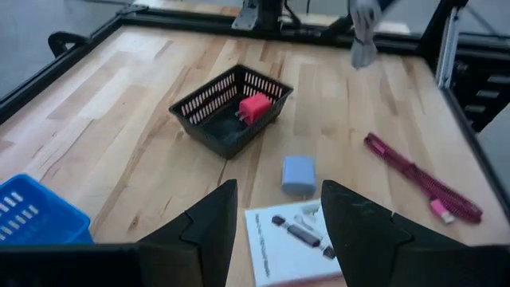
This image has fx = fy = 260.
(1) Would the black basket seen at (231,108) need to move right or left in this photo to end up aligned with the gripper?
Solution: right
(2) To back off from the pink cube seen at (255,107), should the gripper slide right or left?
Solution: right
